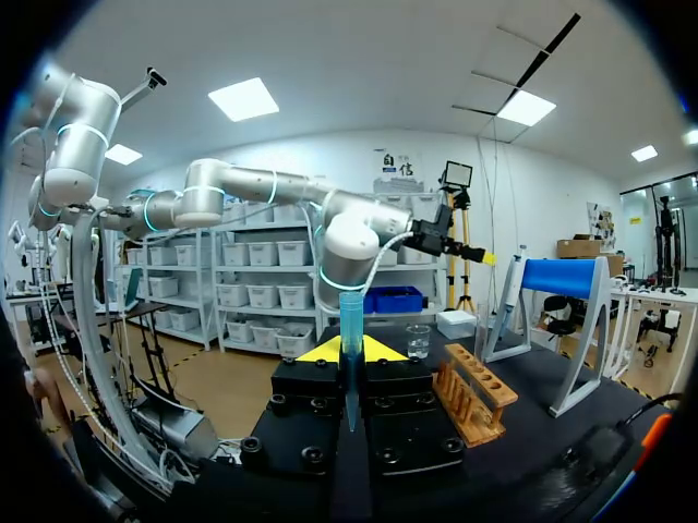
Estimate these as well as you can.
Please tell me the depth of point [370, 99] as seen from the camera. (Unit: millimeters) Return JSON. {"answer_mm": 1999}
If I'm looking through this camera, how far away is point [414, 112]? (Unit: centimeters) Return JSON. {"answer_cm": 219.1}
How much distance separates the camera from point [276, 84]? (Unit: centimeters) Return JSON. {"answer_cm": 164.1}
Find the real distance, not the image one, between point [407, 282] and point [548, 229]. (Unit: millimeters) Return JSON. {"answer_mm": 2342}
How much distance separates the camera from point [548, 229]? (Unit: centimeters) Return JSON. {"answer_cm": 246.3}
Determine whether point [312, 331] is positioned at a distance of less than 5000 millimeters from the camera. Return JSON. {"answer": true}
